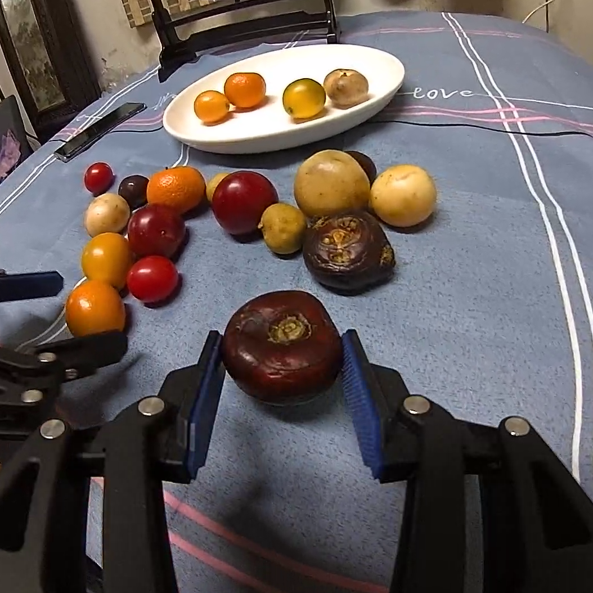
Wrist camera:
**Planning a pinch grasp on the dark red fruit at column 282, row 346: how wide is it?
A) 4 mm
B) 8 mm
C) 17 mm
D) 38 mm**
D) 38 mm

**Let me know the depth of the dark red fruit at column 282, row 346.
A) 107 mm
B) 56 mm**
A) 107 mm

